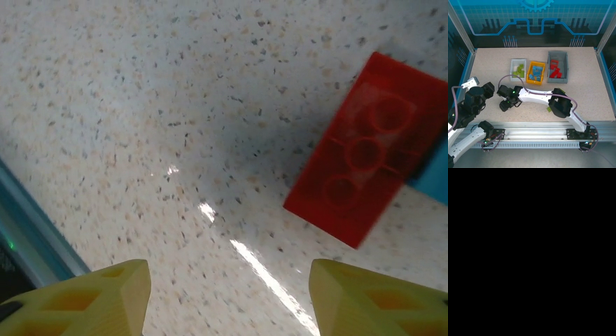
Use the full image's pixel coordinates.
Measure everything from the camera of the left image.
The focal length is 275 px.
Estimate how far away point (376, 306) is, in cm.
6.0
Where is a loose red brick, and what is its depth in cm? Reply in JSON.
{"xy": [364, 178], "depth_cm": 9.8}
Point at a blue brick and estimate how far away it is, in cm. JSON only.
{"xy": [435, 176], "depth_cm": 8.4}
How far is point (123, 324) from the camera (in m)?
0.071
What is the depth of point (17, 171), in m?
0.175
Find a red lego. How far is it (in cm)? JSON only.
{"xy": [364, 150], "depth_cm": 9.7}
